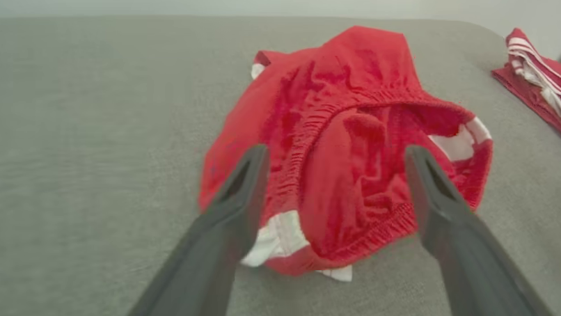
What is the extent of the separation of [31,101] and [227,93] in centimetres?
13.3

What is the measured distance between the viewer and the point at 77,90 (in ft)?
0.853

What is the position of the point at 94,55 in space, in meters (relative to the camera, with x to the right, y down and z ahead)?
(-0.154, -0.086, 0.296)

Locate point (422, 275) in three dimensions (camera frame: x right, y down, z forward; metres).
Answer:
(0.092, 0.076, 0.209)

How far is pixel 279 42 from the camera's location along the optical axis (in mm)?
381

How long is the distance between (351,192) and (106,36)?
278 mm

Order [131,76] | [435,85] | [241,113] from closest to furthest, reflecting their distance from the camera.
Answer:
[241,113] < [131,76] < [435,85]

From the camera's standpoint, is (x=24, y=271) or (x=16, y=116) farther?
(x=16, y=116)

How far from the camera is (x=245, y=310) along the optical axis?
17.9 centimetres

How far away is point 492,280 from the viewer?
0.197 feet

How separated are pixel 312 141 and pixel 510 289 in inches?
5.38

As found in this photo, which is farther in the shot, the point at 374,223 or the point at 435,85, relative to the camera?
the point at 435,85

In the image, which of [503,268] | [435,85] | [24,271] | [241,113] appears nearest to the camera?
[503,268]

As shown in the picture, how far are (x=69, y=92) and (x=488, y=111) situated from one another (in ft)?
1.318

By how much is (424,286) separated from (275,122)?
14.1 centimetres

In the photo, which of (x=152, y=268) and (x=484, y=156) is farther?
(x=484, y=156)

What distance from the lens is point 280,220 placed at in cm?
17.0

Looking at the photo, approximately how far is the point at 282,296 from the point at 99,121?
168 millimetres

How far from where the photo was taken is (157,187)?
0.703ft

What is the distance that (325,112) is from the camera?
7.88 inches

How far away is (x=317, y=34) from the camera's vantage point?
420 mm

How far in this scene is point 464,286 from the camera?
0.065 metres

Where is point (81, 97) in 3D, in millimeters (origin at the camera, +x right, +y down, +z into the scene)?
(-141, -43, 255)
